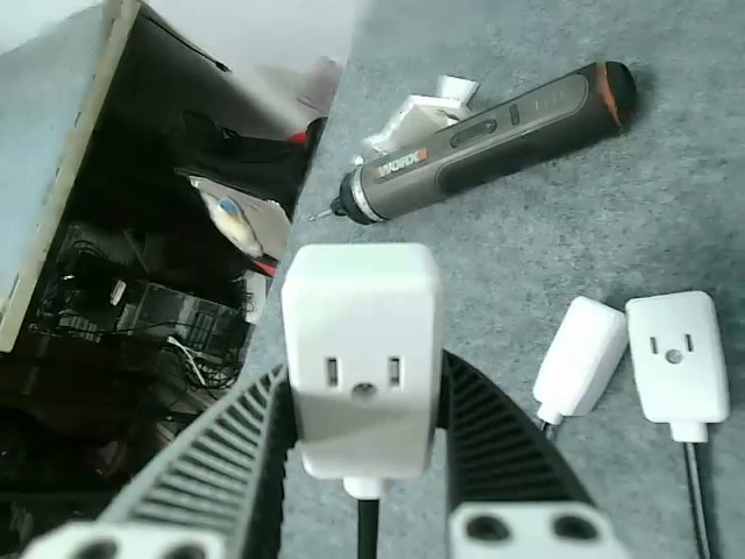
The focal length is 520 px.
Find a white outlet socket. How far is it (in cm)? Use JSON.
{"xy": [362, 351], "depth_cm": 10.3}
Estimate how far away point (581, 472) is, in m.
0.23
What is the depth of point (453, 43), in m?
0.35
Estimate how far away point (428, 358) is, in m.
0.10
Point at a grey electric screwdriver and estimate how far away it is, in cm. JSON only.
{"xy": [490, 139], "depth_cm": 27.2}
